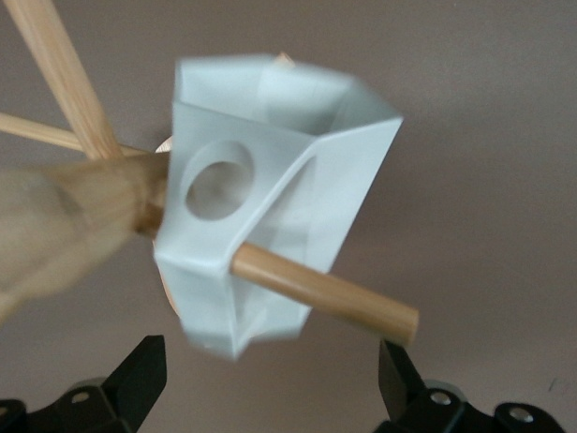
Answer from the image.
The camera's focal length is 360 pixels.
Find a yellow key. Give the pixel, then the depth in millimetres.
Not visible.
Give me the range from the camera to the white faceted cup at <273, 199>.
~101 mm.
i need the depth for the spot at <118, 31>
~325 mm.
